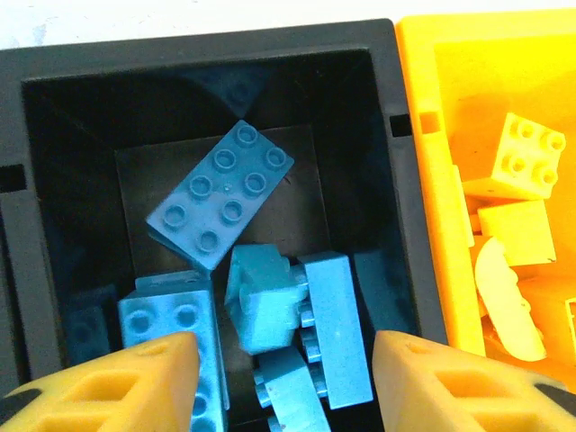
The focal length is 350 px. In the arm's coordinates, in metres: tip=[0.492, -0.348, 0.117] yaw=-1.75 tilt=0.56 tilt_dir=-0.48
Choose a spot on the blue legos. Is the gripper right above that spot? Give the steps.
Blue legos: at (220, 210)
Spot straight below the gripper: (262, 316)
Error right in the picture ≈ -0.017 m
Error up in the picture ≈ 0.042 m
Picture right, in the arm's axes = (cos(yaw), sin(yaw)) = (cos(-1.75), sin(-1.75)) = (-0.178, -0.984)
Picture up, in the arm's axes = (-sin(yaw), cos(yaw)) = (0.984, -0.178)
Move = error right · picture right + error up · picture up = -0.017 · (-0.178, -0.984) + 0.042 · (0.984, -0.178) = (0.044, 0.009) m
New position = tip + move = (0.492, -0.348) + (0.044, 0.009) = (0.536, -0.339) m
Length of the move = √(0.044² + 0.009²) = 0.045 m
Lined up (within 0.02 m)? 0.045 ≥ 0.02, so no
